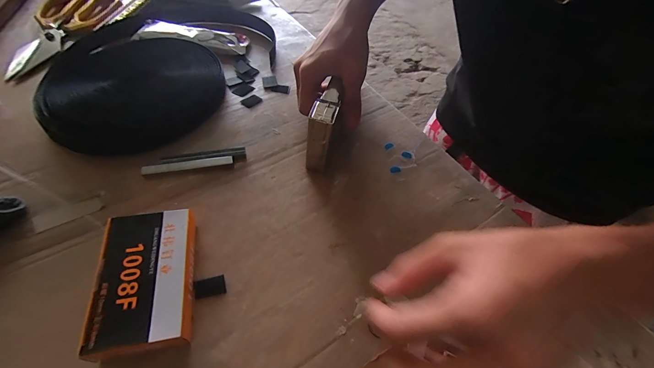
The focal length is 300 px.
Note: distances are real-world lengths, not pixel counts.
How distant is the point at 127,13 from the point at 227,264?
17.88 inches

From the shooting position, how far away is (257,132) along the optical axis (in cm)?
35.7

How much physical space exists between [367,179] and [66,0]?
0.59 metres

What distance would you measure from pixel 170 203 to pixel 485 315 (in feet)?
0.93

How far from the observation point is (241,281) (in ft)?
0.85

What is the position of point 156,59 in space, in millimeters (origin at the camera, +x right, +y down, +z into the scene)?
(-224, -163, 389)

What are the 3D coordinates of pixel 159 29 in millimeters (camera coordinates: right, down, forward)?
(-252, -232, 445)

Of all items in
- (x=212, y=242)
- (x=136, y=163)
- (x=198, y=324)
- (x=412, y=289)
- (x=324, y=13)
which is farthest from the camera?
(x=324, y=13)

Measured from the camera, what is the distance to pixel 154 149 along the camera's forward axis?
324 mm

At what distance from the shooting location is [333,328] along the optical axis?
0.24m

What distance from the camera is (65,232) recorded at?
0.27m

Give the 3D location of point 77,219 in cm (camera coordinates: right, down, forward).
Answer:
(-23.1, 3.3, 27.3)

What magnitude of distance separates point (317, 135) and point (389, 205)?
0.11 m

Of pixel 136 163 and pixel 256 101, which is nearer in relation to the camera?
pixel 136 163

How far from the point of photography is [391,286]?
0.20m

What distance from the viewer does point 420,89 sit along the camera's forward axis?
177.4cm

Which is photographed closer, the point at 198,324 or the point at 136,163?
the point at 198,324

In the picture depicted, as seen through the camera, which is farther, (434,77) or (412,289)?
(434,77)

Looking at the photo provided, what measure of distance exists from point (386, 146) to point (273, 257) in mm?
188

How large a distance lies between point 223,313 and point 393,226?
173mm

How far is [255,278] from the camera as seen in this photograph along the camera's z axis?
0.853ft

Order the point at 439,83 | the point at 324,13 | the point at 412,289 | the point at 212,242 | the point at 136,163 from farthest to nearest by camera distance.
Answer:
1. the point at 324,13
2. the point at 439,83
3. the point at 136,163
4. the point at 212,242
5. the point at 412,289

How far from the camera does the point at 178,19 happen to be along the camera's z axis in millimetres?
476
